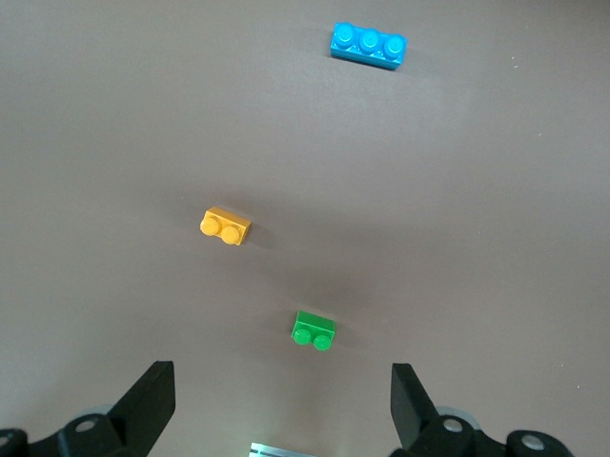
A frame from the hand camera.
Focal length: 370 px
In the camera's frame, moving the blue brick seen at [369, 47] to where the green brick seen at [315, 328] is takes 6.6 cm to the left, 38.1 cm down and 11.2 cm forward.
The yellow block seen at [219, 223] lies, in relation to the green brick seen at [315, 328], on the left side of it in the image.
Along the image's vertical axis, the yellow block seen at [219, 223] is displaced from the green brick seen at [315, 328] in this direction: up.
